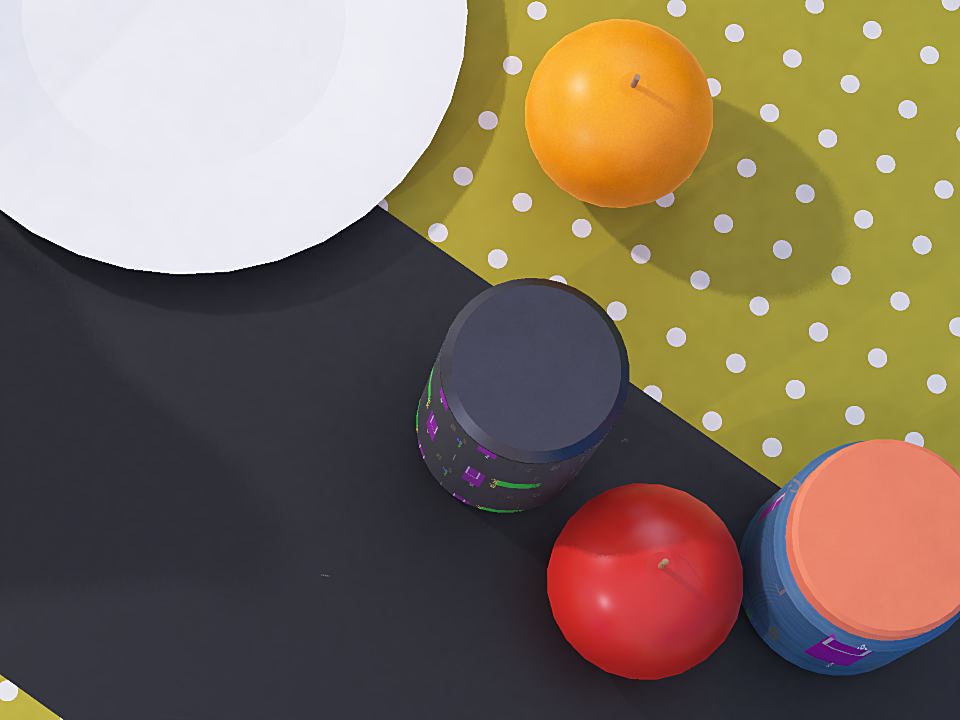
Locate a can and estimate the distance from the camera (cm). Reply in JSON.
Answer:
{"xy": [521, 394], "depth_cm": 109.1}

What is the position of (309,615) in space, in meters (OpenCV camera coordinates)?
(-0.070, 0.106, 1.173)

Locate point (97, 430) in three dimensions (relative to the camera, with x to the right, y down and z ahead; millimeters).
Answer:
(-159, 29, 1181)

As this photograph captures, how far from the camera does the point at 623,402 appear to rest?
1099 millimetres

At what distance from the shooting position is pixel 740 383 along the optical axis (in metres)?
1.218

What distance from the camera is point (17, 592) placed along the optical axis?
1.161 meters

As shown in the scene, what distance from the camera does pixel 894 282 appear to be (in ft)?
4.057

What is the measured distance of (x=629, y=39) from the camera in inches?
46.30

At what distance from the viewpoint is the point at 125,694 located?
1156 millimetres

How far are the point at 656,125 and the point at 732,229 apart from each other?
8.6 centimetres

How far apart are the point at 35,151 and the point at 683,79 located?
27.4 centimetres

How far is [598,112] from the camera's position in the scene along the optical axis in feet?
3.822

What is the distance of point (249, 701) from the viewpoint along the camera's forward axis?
116.1 cm

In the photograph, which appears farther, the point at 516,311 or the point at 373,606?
the point at 373,606

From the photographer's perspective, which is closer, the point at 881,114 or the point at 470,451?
the point at 470,451

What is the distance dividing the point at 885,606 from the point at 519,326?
178 mm

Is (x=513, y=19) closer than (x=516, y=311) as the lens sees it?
No

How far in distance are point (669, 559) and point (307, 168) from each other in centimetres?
23.5
